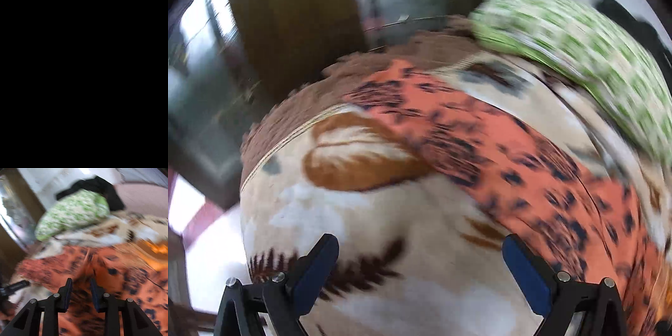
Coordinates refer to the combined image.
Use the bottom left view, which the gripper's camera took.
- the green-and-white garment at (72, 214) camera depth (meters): 0.34
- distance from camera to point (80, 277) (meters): 0.18
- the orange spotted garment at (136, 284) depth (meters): 0.12
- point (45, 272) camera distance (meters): 0.26
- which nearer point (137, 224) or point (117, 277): point (117, 277)
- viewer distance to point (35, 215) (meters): 0.84
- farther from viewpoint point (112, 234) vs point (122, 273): point (112, 234)
